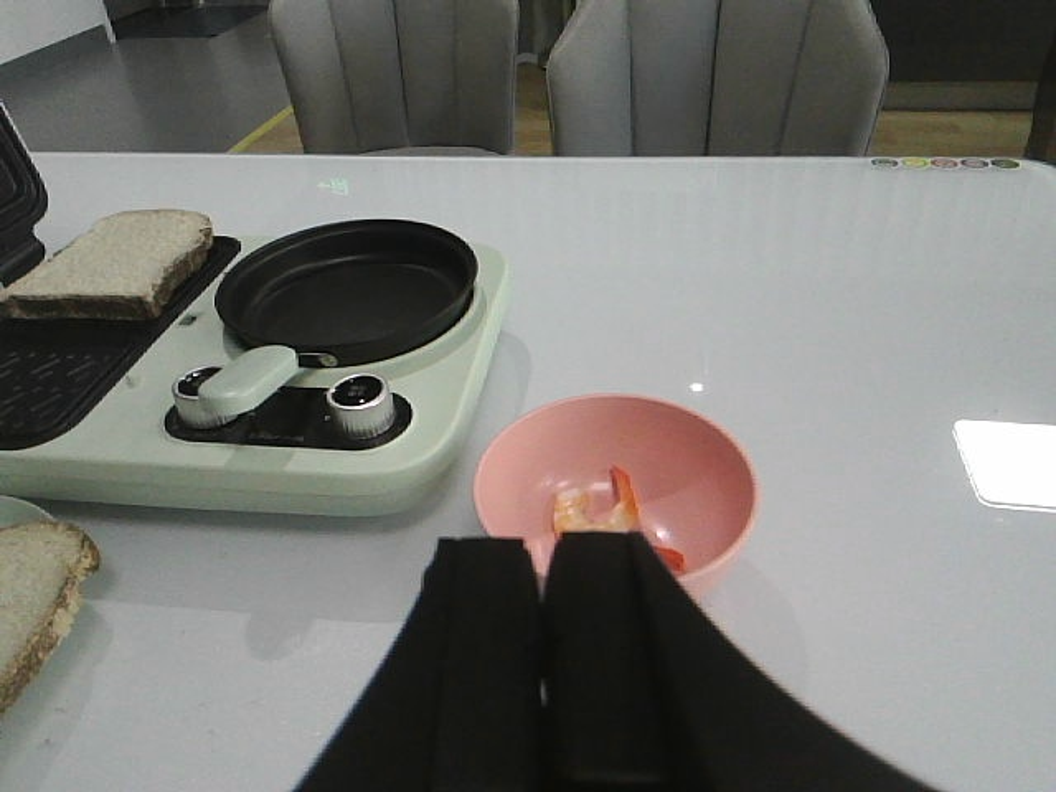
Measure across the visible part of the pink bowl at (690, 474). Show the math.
True size ~ 12.8 cm
Edge pixels: (477, 470), (752, 506)
Size in the image = sqrt((752 - 477)**2 + (506 - 470)**2) = 277 px
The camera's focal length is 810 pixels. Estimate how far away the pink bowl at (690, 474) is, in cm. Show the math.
Distance = focal length * true size / size in the image = 810 * 12.8 / 277 = 37.4 cm
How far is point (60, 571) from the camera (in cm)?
38.2
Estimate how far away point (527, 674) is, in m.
0.09
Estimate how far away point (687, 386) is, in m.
0.53
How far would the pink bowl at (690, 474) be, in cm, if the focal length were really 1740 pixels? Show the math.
Distance = focal length * true size / size in the image = 1740 * 12.8 / 277 = 80.4 cm
